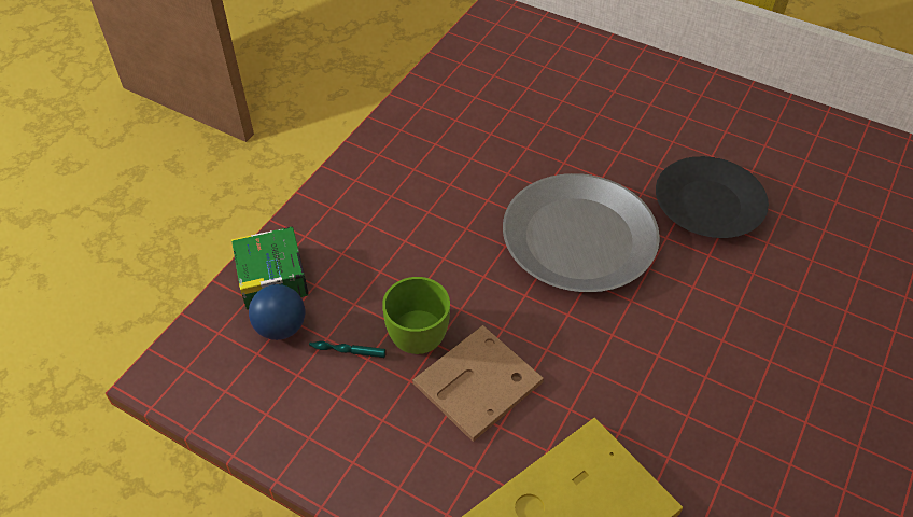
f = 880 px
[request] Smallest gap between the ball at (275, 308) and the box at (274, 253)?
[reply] 6 millimeters
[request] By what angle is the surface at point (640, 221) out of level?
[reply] 28°
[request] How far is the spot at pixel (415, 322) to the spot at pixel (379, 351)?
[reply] 63 millimeters
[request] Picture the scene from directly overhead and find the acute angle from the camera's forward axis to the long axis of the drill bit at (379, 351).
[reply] 82°
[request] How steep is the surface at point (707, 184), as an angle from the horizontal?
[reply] 2°
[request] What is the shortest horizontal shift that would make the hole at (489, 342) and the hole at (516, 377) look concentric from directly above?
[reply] 57 millimeters
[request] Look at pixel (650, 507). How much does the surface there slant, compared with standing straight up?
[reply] 90°
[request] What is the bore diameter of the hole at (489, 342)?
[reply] 12 millimeters
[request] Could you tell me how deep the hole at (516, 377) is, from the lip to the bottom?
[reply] 8 millimeters
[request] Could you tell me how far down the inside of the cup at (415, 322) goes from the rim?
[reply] 57 millimeters
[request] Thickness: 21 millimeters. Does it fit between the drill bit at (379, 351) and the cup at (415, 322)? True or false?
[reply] false
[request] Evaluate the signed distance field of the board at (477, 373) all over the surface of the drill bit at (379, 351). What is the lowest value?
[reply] 49 millimeters
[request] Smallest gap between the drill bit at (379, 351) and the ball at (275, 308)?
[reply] 20 millimeters
